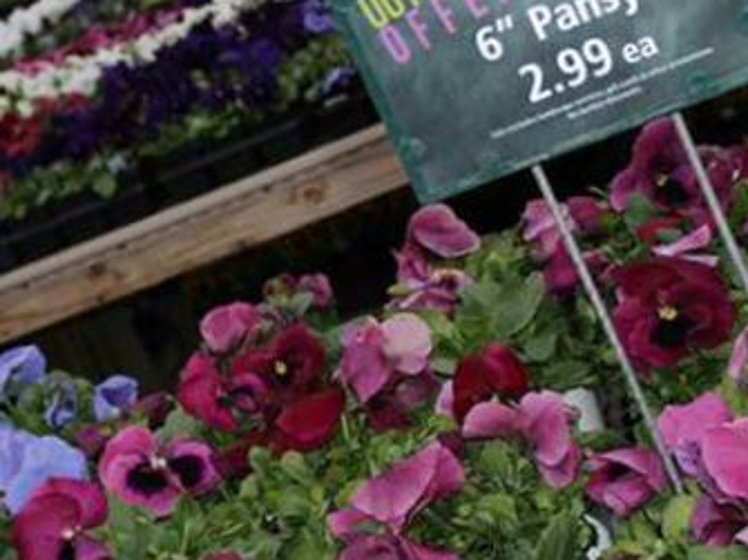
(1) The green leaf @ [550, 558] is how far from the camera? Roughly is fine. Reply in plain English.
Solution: Close to 4 feet.
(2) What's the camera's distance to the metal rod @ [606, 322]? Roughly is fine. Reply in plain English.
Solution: It's about 4 feet away.
